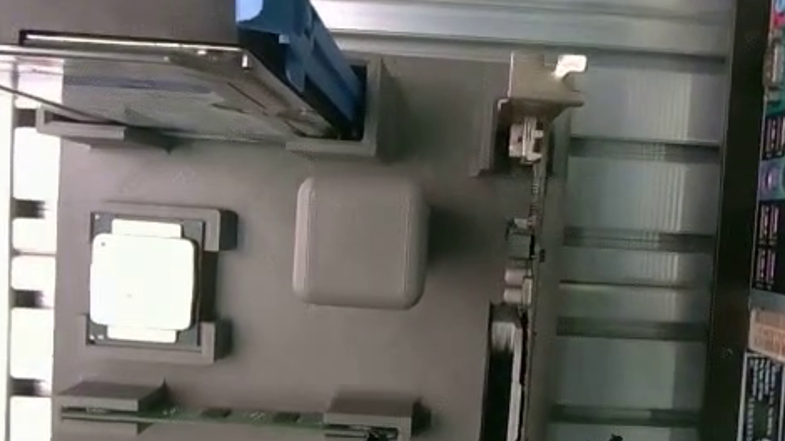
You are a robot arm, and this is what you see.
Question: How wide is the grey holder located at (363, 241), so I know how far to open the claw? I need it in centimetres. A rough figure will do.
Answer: 3 cm

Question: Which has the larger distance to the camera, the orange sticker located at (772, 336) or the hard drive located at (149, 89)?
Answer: the orange sticker

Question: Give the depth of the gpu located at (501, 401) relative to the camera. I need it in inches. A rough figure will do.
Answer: 8 in

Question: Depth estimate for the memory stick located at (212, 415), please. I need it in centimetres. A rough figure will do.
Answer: 27 cm

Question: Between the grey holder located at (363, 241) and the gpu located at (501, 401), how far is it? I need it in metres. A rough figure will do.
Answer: 0.09 m

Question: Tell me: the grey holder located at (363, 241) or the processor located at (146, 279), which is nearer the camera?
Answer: the grey holder

